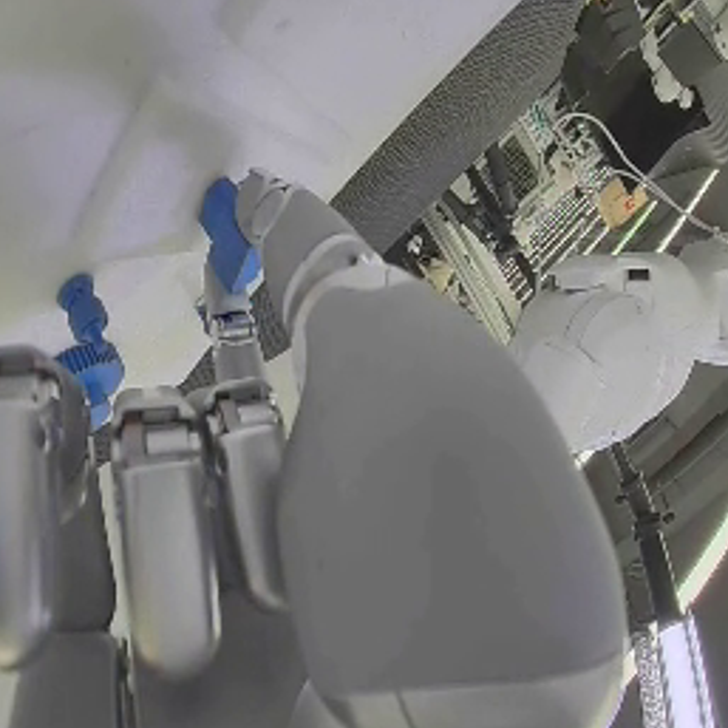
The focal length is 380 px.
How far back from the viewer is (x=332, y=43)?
10.9 centimetres

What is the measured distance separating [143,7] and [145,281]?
4.17 inches

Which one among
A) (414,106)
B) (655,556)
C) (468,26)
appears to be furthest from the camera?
(655,556)

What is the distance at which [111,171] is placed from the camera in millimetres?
87

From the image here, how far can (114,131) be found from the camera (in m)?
0.08

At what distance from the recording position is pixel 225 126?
0.349 ft

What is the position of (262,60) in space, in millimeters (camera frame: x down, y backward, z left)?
(-70, -94, 28)

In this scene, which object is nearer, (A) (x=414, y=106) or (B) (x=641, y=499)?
(A) (x=414, y=106)

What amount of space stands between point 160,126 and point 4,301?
6.7cm

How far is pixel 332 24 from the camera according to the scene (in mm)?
100

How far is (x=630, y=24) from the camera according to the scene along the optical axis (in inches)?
52.04

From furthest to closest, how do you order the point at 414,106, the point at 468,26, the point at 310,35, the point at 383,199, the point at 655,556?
the point at 655,556, the point at 383,199, the point at 414,106, the point at 468,26, the point at 310,35

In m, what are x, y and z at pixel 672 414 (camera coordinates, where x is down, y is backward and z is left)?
(0.403, -2.972, -2.908)

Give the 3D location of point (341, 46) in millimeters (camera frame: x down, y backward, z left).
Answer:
(-86, -113, 6)

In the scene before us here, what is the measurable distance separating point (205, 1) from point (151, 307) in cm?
12.9

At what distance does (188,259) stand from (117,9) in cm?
11.1

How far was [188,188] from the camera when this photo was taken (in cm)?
11.7

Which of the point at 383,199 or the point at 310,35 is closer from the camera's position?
the point at 310,35

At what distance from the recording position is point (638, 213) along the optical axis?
3.40 meters

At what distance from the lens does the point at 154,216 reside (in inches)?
4.53

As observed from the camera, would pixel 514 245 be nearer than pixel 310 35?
No

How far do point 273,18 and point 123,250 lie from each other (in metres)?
0.08

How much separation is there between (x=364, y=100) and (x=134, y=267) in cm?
11.6
